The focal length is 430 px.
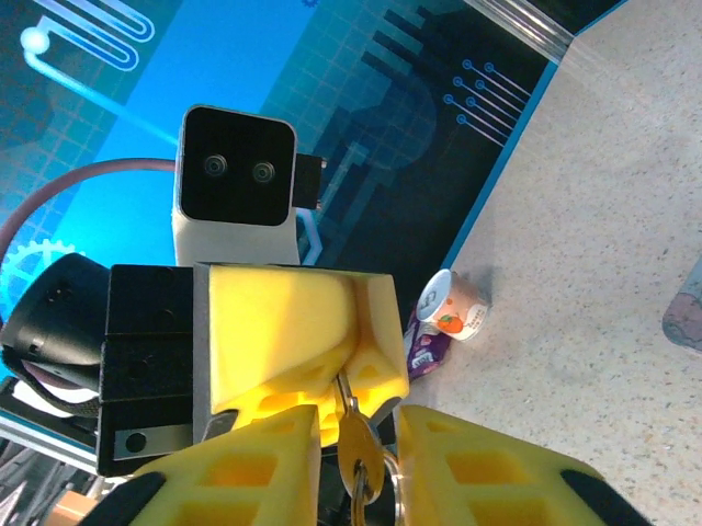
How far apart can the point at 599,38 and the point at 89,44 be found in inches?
31.16

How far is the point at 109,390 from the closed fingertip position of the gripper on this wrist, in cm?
8.7

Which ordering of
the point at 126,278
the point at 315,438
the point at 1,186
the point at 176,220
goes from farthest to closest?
the point at 1,186
the point at 176,220
the point at 126,278
the point at 315,438

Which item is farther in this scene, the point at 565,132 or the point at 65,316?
the point at 565,132

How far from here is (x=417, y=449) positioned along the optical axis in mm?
70

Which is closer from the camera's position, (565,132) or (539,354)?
(539,354)

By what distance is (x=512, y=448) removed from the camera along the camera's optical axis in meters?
0.070

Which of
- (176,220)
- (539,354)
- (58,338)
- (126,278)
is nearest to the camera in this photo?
(126,278)

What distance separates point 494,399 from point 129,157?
0.657 meters

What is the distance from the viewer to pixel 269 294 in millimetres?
94

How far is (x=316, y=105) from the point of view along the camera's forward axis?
74.8cm

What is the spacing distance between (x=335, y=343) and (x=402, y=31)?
31.91 inches

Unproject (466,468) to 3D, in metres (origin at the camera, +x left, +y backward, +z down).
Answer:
(-0.019, -0.072, 0.034)

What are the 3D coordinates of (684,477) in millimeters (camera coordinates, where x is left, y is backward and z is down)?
(-189, -242, 119)

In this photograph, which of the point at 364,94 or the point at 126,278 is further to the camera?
the point at 364,94

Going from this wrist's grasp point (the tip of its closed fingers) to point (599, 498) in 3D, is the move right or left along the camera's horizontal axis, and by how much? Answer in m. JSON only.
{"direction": "right", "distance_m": 0.032}

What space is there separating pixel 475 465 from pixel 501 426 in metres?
0.372

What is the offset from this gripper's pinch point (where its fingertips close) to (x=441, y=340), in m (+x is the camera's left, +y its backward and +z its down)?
(-0.117, -0.479, 0.063)

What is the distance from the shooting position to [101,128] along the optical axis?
69.0 centimetres

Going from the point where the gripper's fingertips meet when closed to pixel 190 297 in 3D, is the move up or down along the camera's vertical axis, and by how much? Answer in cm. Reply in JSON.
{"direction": "up", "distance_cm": 2.4}

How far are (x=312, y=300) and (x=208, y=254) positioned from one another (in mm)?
94

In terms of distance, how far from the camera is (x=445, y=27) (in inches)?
30.42

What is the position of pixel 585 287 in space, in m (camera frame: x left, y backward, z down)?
(-0.215, -0.394, 0.019)

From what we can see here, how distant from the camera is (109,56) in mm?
685

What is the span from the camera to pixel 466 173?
0.799m

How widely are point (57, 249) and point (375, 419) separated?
0.758m

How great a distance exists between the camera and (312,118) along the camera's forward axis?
29.46 inches
